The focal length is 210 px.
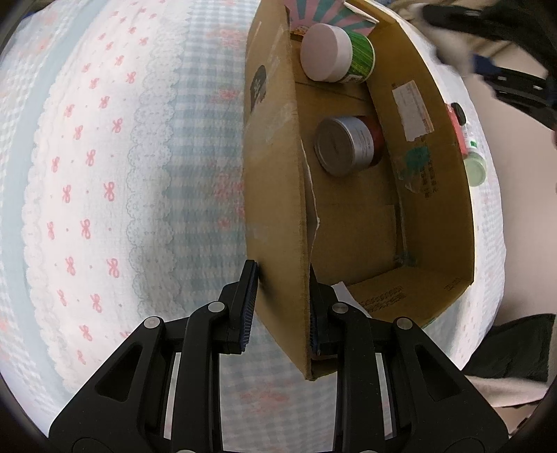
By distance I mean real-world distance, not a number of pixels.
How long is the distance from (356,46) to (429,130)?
0.367 ft

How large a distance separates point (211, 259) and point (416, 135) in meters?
0.236

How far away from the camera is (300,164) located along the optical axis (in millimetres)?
82

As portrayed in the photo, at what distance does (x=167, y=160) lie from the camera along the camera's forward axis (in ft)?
0.525

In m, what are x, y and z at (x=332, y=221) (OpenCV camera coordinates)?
(0.053, 0.000, 0.193)

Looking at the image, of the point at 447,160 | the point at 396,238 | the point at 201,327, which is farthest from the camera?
the point at 396,238

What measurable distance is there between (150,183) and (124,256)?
0.211ft

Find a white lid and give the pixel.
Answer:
(334, 54)

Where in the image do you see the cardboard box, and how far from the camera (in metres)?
(366,216), 0.207 metres

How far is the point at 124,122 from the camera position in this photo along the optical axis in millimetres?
151

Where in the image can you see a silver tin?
(344, 144)

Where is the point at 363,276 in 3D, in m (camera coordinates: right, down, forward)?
(0.092, 0.057, 0.204)

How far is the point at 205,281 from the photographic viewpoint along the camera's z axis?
15.5 centimetres

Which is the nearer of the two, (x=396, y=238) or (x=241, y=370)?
(x=241, y=370)

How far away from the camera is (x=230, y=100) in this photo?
0.183 metres

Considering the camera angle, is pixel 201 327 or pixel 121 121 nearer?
pixel 201 327

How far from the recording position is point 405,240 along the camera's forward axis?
8.47 inches

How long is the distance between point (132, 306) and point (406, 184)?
291 mm

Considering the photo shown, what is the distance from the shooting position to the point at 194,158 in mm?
166

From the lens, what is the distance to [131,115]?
154mm
